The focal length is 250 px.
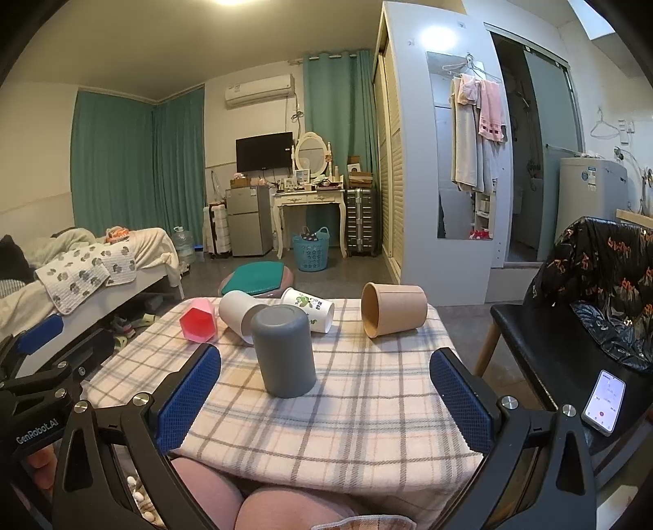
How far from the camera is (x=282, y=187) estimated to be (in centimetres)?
272.9

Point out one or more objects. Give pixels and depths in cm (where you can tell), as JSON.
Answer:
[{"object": "pink faceted cup", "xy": [198, 319], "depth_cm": 39.1}, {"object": "black chair", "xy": [571, 326]}, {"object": "tan cup", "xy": [394, 309], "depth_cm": 36.7}, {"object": "phone", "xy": [603, 401]}, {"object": "white leaf-print cup", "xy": [309, 308]}, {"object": "grey cup", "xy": [283, 350], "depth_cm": 26.5}]

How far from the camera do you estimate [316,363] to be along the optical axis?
35.1cm

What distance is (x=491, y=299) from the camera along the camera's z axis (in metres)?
1.484

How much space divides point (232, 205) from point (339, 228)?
125.5cm

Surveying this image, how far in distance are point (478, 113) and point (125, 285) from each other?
7.625ft

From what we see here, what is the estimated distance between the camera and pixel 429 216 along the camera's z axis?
133.8 centimetres

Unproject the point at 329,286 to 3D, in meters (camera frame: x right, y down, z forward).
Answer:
(0.019, 0.096, 1.977)

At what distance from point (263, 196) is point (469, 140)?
7.493 ft

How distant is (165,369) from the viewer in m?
0.323

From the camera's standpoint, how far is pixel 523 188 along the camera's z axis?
6.672 feet

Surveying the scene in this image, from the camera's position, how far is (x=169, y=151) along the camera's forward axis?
293.1 centimetres

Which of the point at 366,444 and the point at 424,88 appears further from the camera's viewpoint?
the point at 424,88

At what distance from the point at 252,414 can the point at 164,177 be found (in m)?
4.052

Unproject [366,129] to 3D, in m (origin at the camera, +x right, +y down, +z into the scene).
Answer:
(0.459, -1.671, 2.531)

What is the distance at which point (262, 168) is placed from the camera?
9.244 feet

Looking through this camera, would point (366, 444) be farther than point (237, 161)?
No

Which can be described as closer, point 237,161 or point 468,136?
point 468,136
